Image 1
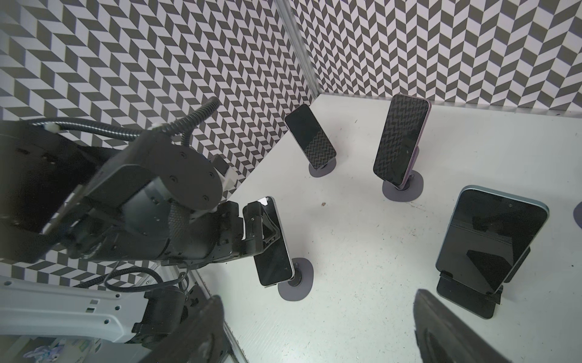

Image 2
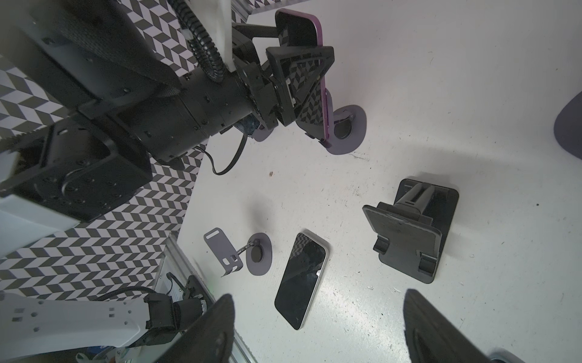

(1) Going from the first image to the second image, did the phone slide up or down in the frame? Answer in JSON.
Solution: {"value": "down"}
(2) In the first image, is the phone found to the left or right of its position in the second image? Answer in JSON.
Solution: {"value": "right"}
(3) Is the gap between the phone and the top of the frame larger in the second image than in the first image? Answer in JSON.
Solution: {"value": "yes"}
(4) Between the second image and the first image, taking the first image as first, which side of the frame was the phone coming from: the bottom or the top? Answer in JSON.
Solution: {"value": "the top"}
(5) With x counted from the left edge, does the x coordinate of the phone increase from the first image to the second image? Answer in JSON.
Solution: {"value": "no"}
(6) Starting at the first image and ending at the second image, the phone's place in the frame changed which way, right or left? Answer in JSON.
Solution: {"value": "left"}
